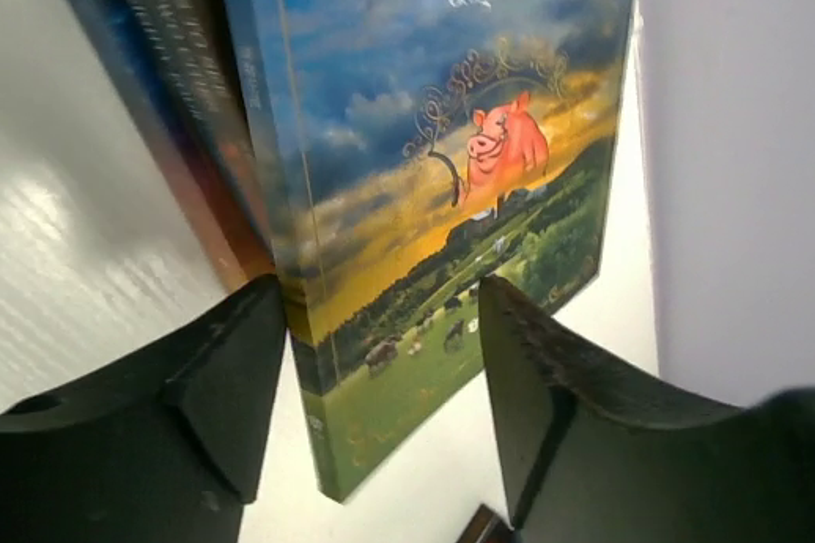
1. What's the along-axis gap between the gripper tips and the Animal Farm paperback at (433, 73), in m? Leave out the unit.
0.043
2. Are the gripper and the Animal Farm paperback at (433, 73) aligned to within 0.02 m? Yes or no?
no
